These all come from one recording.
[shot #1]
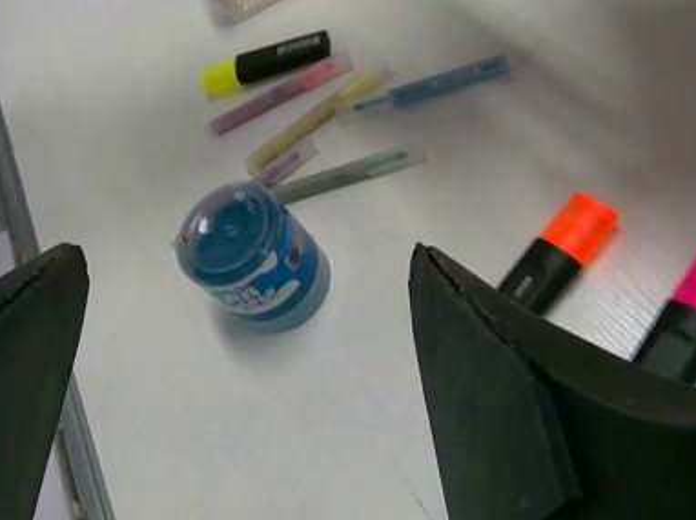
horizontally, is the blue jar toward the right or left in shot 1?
Left.

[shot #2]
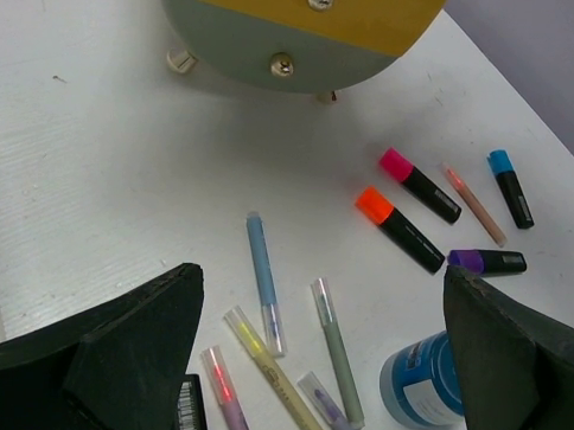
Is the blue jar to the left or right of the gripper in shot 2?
Right.

